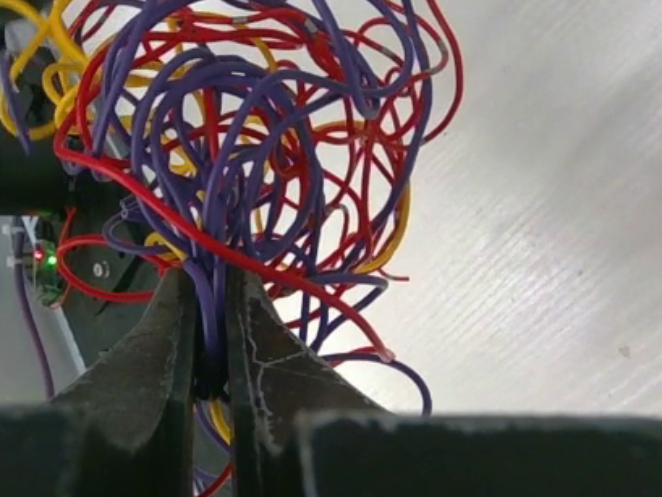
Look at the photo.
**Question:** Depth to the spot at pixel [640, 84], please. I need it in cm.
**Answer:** Roughly 23.2cm.

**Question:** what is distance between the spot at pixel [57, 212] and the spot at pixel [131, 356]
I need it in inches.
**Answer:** Roughly 14.6in.

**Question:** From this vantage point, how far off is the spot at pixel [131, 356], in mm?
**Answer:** Roughly 92mm.

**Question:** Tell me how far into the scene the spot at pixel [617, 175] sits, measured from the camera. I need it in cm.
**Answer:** Roughly 23.7cm.

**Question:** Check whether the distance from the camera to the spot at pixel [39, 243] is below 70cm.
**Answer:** Yes.

